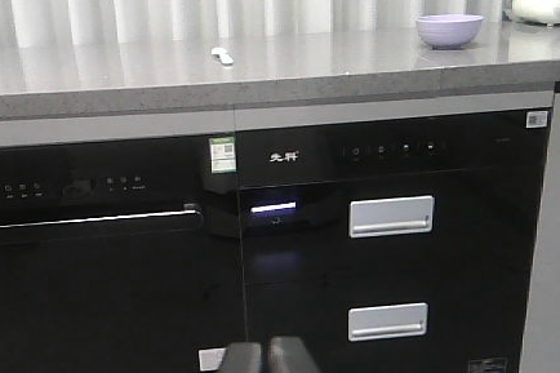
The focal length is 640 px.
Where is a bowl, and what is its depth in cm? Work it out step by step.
Position in the image: (439, 30)
Endpoints: (418, 31), (478, 31)
Span in the image = 478 − 418 = 60 px
Actual span ≈ 11.4 cm
Distance from the camera = focal length × actual span / span in the image = 640 × 11.4 / 60 = 121.6 cm
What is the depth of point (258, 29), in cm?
171.3
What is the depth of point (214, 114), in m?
1.122
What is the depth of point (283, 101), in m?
1.122
